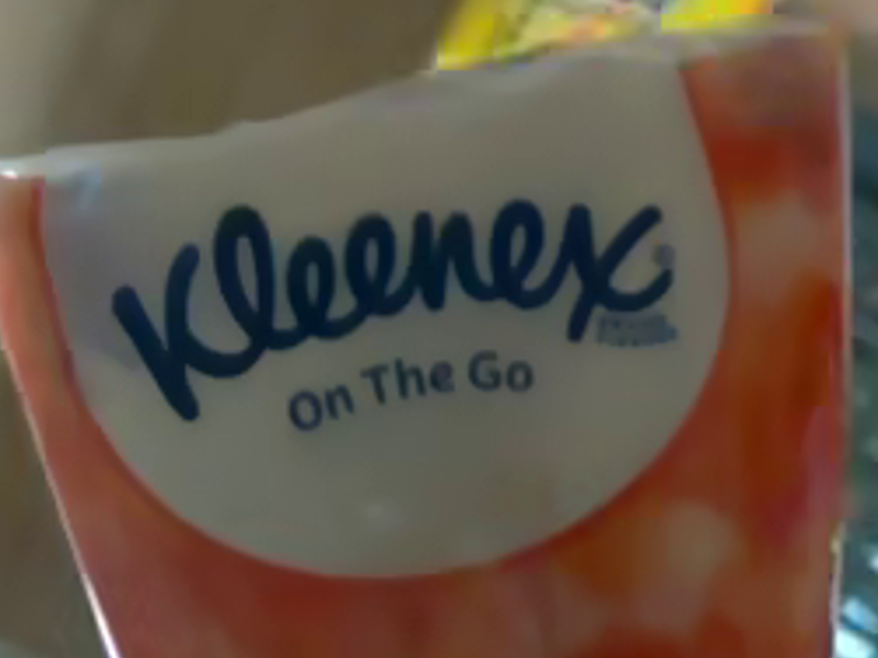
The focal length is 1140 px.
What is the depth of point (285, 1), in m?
0.873
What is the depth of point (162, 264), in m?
0.063
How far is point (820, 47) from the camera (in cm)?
6.6
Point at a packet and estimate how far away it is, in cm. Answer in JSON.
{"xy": [428, 327], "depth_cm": 6.4}
